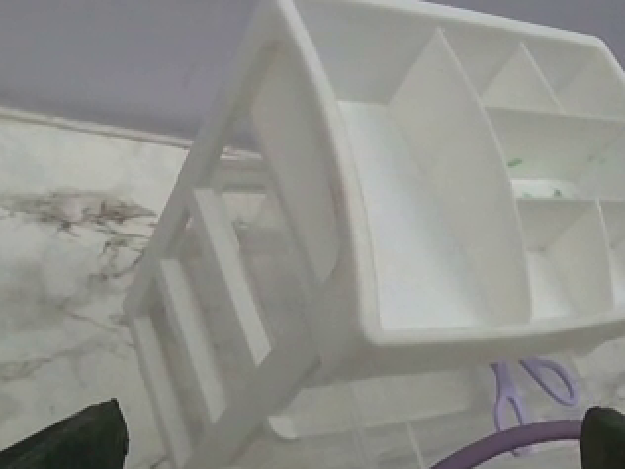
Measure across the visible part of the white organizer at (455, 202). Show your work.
Real span ≈ 34.8 cm
Edge pixels: (142, 365), (609, 54)
Apparent span = √((609 − 142)² + (365 − 54)²) = 561 px
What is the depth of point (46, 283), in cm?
50.5
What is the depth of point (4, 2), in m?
0.500
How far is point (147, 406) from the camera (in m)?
0.496
